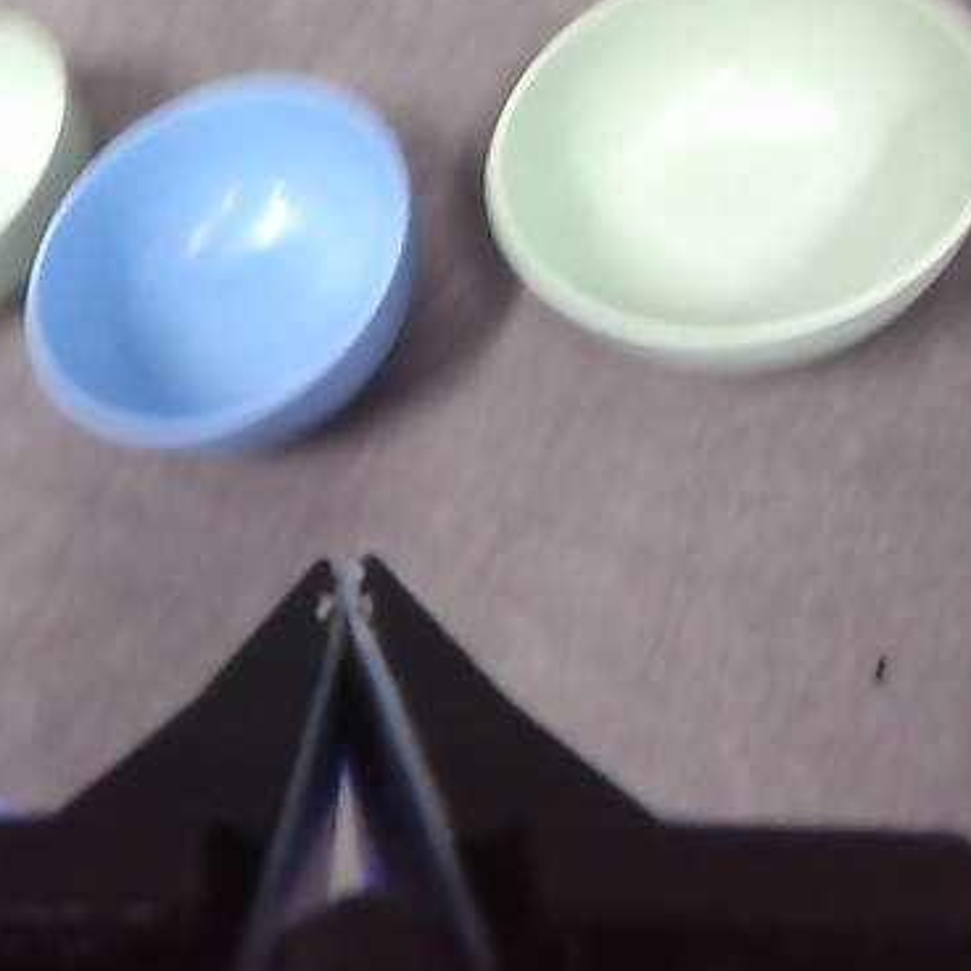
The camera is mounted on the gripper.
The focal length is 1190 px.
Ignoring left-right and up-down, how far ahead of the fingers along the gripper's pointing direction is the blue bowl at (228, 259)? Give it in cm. 30.9 cm
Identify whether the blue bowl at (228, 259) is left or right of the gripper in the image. left
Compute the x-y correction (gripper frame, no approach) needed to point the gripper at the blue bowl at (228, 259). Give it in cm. left: 4.4 cm, down: 5.2 cm
